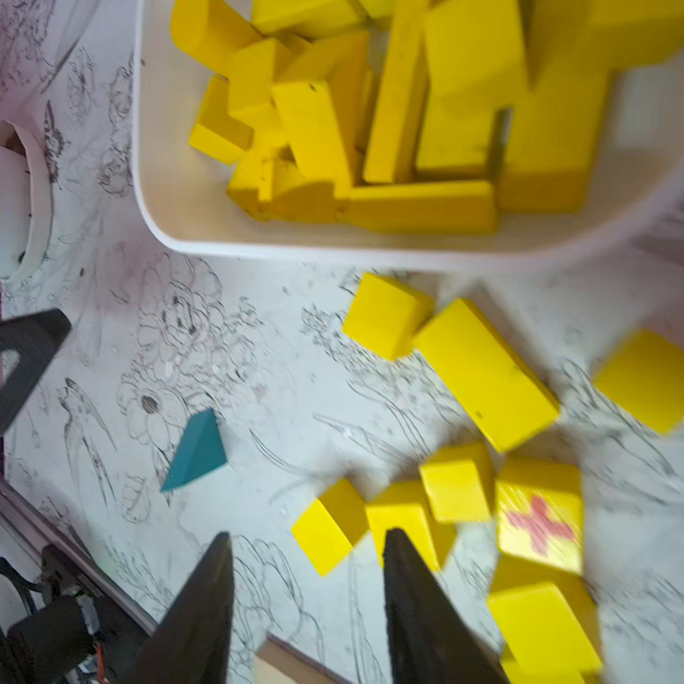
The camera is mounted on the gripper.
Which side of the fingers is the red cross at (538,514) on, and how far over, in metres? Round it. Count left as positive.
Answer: -0.09
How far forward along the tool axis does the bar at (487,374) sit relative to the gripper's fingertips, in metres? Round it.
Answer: 0.08
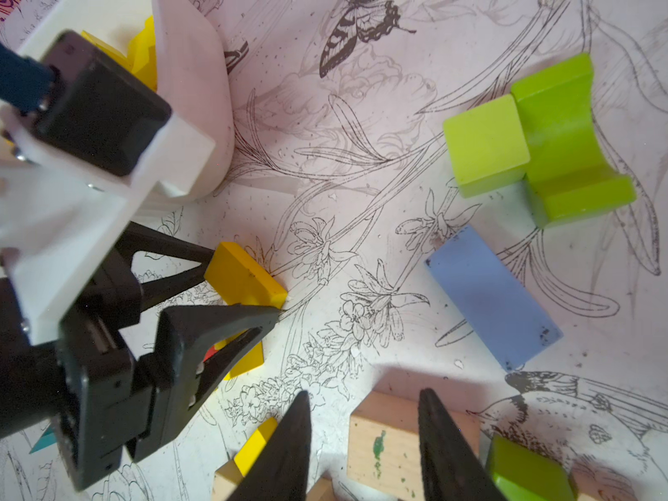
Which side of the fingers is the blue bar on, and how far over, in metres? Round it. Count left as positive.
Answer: -0.06
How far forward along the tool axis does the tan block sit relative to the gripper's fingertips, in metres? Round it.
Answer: 0.02
